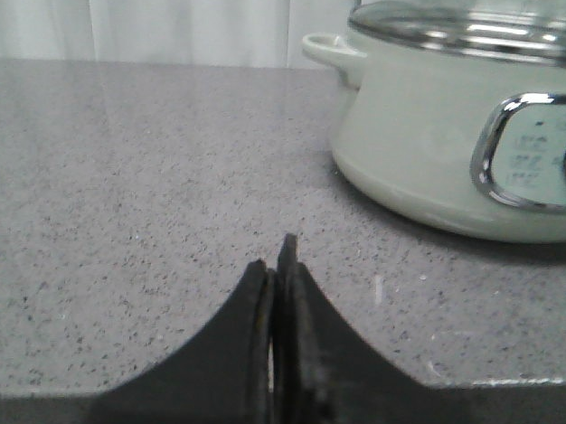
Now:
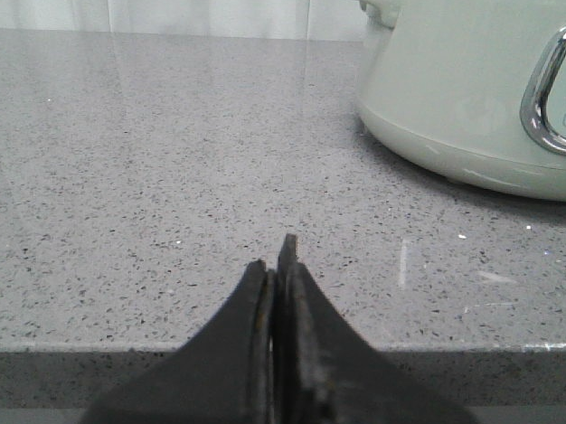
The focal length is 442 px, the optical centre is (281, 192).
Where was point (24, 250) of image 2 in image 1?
[25, 299]
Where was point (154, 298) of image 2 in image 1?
[145, 344]
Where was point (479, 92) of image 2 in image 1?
[436, 148]
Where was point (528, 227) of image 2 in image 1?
[482, 267]
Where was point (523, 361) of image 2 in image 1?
[472, 396]
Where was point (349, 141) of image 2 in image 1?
[324, 180]
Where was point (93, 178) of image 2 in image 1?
[85, 223]
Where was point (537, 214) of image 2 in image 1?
[490, 254]
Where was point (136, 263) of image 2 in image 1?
[128, 310]
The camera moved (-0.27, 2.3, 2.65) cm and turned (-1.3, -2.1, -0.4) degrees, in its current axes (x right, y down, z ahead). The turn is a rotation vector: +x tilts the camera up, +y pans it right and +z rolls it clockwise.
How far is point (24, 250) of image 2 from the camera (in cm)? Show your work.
Same point in image 1: (25, 299)
Lens distortion: small
With the camera's turn undone = (25, 299) rotated by (1.3, 2.1, 0.4) degrees = (47, 285)
Parallax in y = 285 - 250 = 35 px
Pixels from centre = 285 - 192 = 93 px
Depth = (focal length × move down - pixels from centre × move ahead) / parallax = (442 × 2.3 - 93 × 2.65) / 35 = (1016.6 - 246.45) / 35 = 770.15 / 35 = 22.0 cm
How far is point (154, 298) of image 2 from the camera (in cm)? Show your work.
Same point in image 1: (145, 344)
Lens distortion: small
With the camera's turn undone = (145, 344) rotated by (1.3, 2.1, 0.4) degrees = (162, 330)
Parallax in y = 330 - 298 = 32 px
Pixels from centre = 330 - 192 = 138 px
Depth = (focal length × move down - pixels from centre × move ahead) / parallax = (442 × 2.3 - 138 × 2.65) / 32 = (1016.6 - 365.7) / 32 = 650.9 / 32 = 20.3 cm
